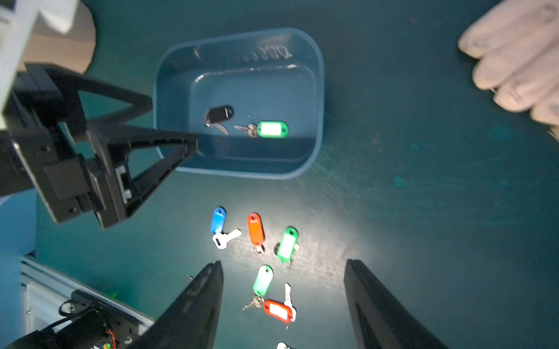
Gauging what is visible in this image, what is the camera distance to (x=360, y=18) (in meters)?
0.263

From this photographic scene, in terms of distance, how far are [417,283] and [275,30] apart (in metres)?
0.351

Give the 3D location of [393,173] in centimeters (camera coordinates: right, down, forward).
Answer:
(15.2, 0.7, 25.9)

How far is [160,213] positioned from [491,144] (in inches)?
20.04

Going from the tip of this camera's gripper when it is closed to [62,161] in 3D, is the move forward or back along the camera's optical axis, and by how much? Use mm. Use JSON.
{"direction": "forward", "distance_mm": 27}

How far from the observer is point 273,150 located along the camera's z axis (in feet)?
0.998

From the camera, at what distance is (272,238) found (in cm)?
31.2

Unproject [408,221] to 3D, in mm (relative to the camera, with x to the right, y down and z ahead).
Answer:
(170, 65, 256)

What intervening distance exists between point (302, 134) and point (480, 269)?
26.9 cm

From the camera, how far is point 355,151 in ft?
0.889

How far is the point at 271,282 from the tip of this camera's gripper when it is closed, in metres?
0.252

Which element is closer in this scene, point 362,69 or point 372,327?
point 372,327

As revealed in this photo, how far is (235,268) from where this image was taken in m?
0.334

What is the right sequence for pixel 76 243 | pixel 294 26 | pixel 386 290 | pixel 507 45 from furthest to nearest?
pixel 76 243 > pixel 294 26 > pixel 507 45 > pixel 386 290

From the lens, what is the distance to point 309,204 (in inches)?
11.52

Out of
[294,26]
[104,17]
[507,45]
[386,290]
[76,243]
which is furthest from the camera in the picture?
[76,243]

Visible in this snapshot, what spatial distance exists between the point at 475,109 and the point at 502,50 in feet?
0.196

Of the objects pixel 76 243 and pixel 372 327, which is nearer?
pixel 372 327

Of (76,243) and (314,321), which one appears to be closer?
(314,321)

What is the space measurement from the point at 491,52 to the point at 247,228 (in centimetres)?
37.3

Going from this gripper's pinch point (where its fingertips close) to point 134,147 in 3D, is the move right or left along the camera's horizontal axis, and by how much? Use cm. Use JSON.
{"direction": "left", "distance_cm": 10.7}

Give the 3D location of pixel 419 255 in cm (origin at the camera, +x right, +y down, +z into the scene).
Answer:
(18.3, 10.6, 25.4)

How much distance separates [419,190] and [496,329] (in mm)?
174

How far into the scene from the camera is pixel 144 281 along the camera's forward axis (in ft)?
1.300

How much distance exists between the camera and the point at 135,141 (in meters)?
0.138

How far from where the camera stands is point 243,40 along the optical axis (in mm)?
259

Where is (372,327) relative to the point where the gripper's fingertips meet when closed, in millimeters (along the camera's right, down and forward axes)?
(31, 6, -19)
